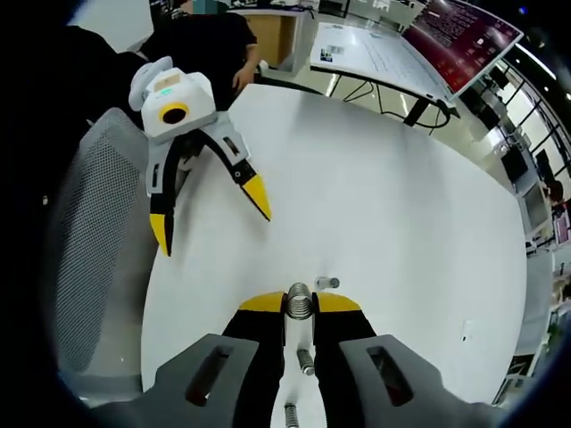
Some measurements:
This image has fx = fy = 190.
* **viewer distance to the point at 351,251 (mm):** 248
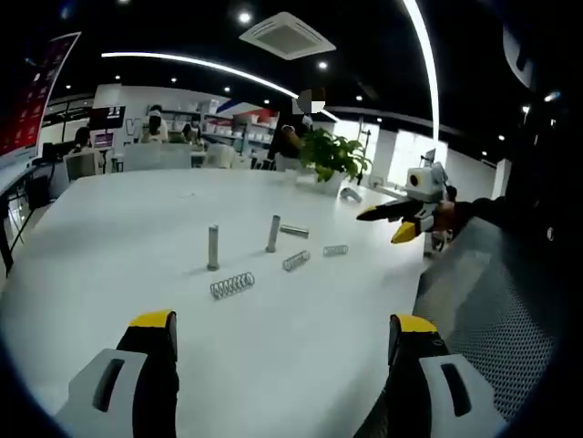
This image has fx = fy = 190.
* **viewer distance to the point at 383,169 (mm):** 4567
